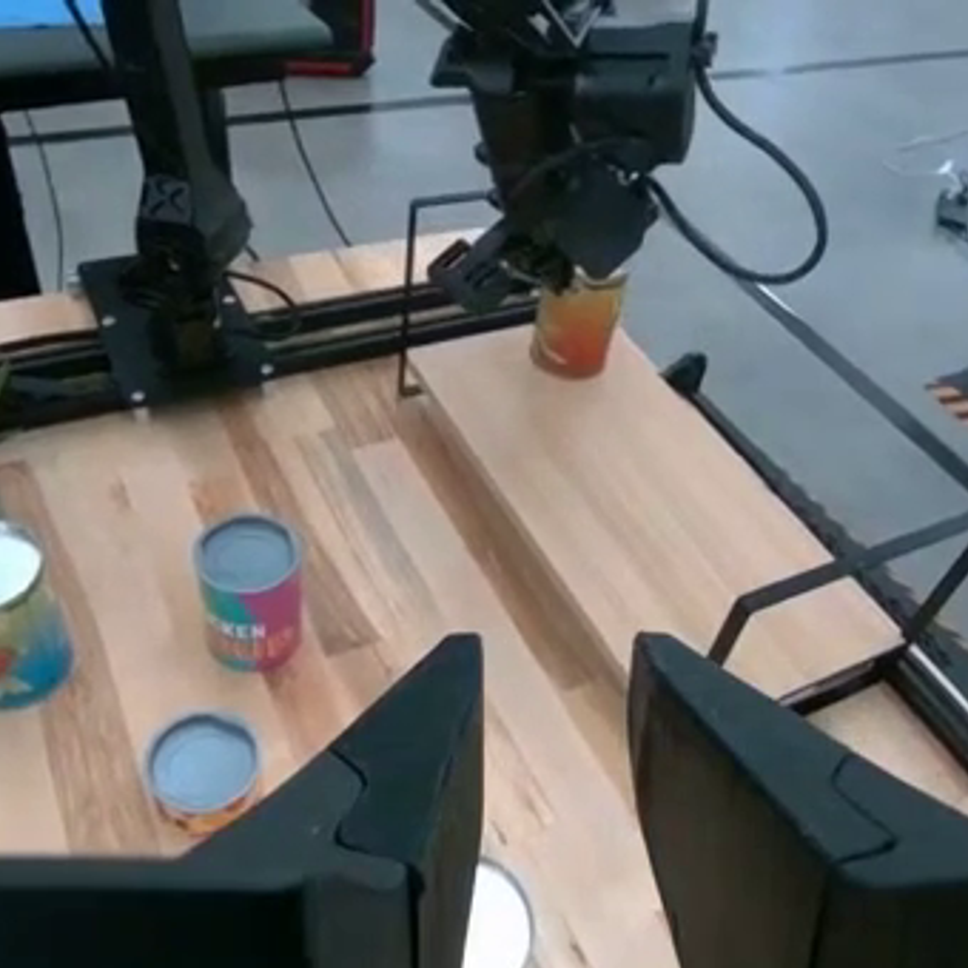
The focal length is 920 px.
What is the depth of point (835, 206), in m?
3.133
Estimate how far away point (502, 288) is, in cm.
63.2
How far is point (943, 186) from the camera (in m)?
3.273
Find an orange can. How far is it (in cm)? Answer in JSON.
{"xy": [576, 320], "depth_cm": 74.6}
